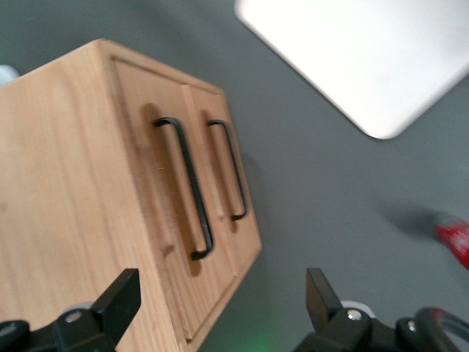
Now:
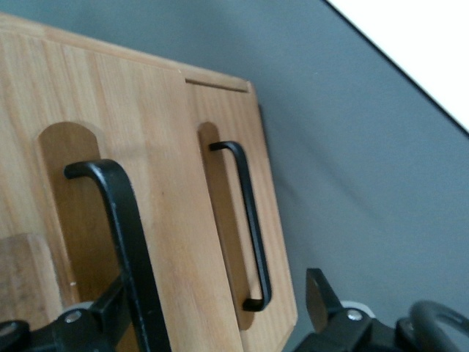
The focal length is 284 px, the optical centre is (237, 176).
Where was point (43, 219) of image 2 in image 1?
[157, 141]
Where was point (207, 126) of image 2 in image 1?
[204, 111]
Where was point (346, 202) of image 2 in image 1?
[286, 162]
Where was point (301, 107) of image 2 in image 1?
[255, 104]
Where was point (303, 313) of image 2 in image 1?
[264, 242]
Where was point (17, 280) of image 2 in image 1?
[155, 162]
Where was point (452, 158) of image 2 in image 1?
[340, 128]
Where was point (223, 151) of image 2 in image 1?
[213, 127]
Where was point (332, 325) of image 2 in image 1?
on the gripper
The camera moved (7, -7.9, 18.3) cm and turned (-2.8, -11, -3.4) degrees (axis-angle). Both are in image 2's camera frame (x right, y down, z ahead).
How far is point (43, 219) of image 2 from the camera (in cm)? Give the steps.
In image 1: (157, 141)
Lens distortion: small
Without the rotation = (157, 141) rotated by (2.8, 11, 3.4) degrees = (216, 125)
Disparity in x = 216 - 43 = 173 px
Pixels from centre = 216 - 237 = -21 px
Depth = (focal length * move right - pixels from centre * move ahead) / disparity = (284 * 7 - (-21) * 18.3) / 173 = (1988 - (-384.3)) / 173 = 2372.3 / 173 = 13.7 cm
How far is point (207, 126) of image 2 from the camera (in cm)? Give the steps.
In image 1: (204, 111)
Lens distortion: small
Without the rotation = (204, 111) rotated by (2.8, 11, 3.4) degrees = (263, 96)
Disparity in x = 263 - 207 = 56 px
Pixels from centre = 263 - 237 = 26 px
Depth = (focal length * move right - pixels from centre * move ahead) / disparity = (284 * 7 - 26 * 18.3) / 56 = (1988 - 475.8) / 56 = 1512.2 / 56 = 27.0 cm
